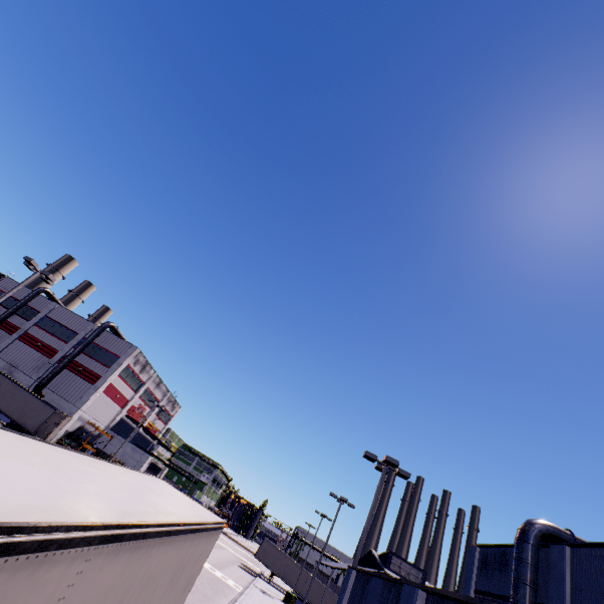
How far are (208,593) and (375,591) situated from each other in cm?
1822

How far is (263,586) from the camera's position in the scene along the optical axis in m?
37.3

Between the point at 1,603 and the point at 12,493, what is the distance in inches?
32.2

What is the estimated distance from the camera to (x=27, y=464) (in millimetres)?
3958

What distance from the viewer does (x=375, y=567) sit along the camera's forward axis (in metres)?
43.4

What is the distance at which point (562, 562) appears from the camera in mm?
13679

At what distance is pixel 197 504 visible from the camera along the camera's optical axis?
992 cm

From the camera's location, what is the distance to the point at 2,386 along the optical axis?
1303 inches

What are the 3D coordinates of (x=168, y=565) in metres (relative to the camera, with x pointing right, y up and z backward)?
(-2.64, -5.21, -6.16)

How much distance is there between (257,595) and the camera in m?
29.7

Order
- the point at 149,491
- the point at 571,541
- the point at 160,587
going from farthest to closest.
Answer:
the point at 571,541 → the point at 149,491 → the point at 160,587

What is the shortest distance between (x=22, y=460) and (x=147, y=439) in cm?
6345

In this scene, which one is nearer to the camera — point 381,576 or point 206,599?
point 381,576

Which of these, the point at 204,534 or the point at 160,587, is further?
the point at 204,534

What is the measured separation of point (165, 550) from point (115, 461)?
4583 centimetres

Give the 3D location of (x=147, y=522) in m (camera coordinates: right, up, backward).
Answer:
(-2.25, -3.23, -4.56)

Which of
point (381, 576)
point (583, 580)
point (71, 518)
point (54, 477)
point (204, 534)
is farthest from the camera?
point (583, 580)

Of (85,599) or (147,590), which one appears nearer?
(85,599)

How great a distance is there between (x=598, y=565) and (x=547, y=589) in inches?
123

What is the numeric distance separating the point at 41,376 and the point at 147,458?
58.3 feet

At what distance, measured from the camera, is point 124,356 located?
44.1 m

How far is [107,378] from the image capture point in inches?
1654

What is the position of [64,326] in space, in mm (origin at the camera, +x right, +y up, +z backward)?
(-35126, -3846, -46813)
